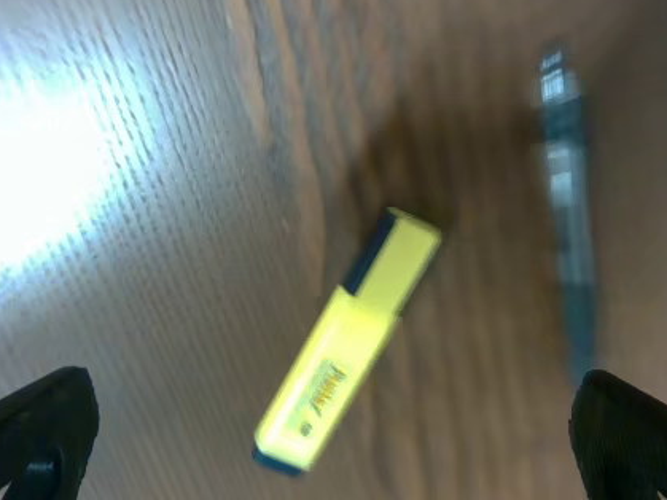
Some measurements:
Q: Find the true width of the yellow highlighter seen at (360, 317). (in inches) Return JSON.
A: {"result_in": 1.0}
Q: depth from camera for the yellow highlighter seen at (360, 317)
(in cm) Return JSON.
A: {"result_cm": 19.2}
